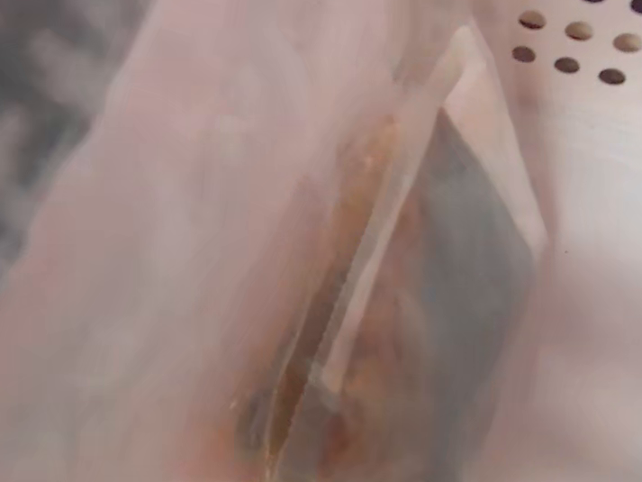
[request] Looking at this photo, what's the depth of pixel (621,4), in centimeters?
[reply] Roughly 18.1 cm from the viewpoint.
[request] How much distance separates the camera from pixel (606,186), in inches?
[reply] I'd estimate 8.3 in.
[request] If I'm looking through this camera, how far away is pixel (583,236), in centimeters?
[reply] It's 20.8 cm away.
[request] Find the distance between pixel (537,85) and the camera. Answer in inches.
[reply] The depth is 8.7 in.
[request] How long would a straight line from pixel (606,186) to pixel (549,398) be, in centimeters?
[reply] approx 7.2 cm
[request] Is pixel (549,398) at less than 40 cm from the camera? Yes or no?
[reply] Yes
